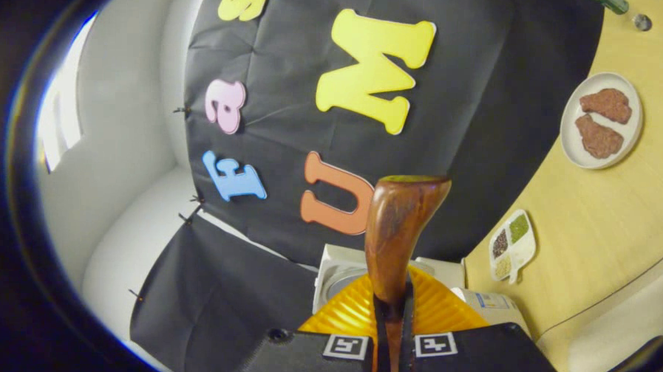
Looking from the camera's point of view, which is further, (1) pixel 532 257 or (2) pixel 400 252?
(1) pixel 532 257

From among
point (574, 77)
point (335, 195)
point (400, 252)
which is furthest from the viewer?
point (335, 195)

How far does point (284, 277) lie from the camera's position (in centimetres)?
96.2

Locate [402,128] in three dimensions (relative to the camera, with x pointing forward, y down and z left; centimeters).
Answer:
(59.3, -17.5, -18.4)

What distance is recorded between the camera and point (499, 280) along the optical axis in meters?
0.42

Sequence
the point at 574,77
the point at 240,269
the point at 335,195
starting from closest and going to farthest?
the point at 574,77
the point at 335,195
the point at 240,269

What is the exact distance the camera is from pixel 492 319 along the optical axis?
0.24m

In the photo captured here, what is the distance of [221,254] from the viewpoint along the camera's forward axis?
1.04m

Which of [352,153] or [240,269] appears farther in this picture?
[240,269]

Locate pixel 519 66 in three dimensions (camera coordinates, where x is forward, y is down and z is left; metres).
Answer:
(0.360, -0.327, -0.423)

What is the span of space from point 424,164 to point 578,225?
437 mm

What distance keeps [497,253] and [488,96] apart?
0.46m

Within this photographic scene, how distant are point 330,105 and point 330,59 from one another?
15.3 centimetres

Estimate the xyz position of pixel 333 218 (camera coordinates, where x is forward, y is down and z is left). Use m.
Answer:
(0.847, 0.133, -0.005)

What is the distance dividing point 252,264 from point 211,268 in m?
0.23

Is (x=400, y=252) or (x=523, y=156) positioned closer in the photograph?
(x=400, y=252)

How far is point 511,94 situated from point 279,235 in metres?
1.02

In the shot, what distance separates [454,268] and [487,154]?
41.5 cm

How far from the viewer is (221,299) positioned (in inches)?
35.00

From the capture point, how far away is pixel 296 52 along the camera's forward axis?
24.02 inches

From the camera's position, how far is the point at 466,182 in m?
0.58

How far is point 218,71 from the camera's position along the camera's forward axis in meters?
0.76

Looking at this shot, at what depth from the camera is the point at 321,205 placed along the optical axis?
0.84m
